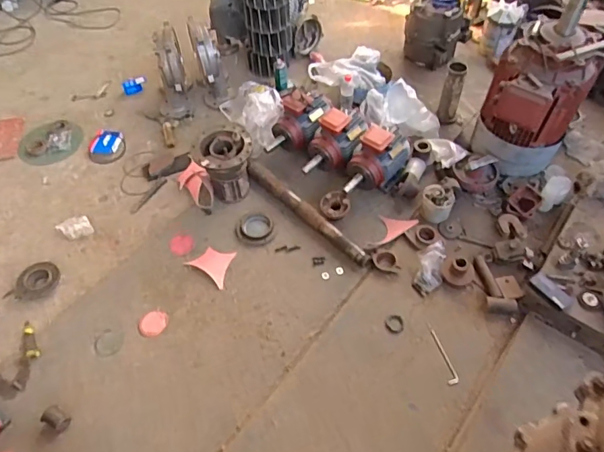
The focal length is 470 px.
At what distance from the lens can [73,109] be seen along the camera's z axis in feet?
7.72

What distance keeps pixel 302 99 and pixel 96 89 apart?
3.937 feet

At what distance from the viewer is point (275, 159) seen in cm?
211.4

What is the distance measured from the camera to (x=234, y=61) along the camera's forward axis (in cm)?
253.3

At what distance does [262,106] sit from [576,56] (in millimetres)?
1171

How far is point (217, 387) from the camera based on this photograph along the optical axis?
146.6 centimetres

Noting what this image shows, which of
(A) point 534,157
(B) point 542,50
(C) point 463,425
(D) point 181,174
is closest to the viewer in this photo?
(C) point 463,425

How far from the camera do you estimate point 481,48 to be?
8.017 ft

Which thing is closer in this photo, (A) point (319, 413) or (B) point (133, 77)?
(A) point (319, 413)

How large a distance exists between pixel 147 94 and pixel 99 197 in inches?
26.00

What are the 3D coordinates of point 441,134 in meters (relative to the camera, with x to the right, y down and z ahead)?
(0.656, -0.432, 2.210)

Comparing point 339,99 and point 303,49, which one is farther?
point 303,49

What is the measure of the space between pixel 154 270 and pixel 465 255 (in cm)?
115.5

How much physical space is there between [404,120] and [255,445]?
4.791 feet

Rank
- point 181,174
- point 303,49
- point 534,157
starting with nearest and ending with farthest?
point 534,157 → point 181,174 → point 303,49

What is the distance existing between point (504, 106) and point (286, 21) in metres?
1.15

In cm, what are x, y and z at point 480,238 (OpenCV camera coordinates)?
(67.8, 4.8, 178.3)

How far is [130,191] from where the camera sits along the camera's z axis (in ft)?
6.65

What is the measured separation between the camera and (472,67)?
2.49 m

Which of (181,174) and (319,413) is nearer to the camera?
(319,413)

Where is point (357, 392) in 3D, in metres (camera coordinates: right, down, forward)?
(0.175, 0.523, 1.501)

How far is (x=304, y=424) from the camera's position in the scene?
144.4 cm

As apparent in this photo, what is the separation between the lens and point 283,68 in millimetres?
2287
